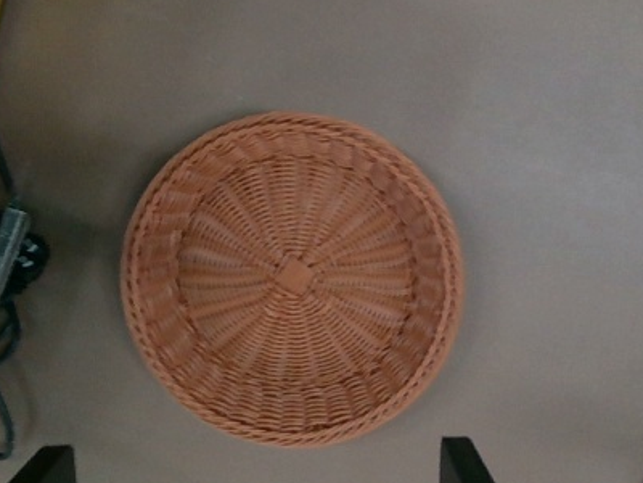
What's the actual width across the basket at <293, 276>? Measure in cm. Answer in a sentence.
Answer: From the image, the width of the basket at <293, 276> is estimated at 29.0cm.
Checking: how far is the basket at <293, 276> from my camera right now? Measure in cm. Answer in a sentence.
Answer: The picture puts the basket at <293, 276> at a depth of 57.0cm.
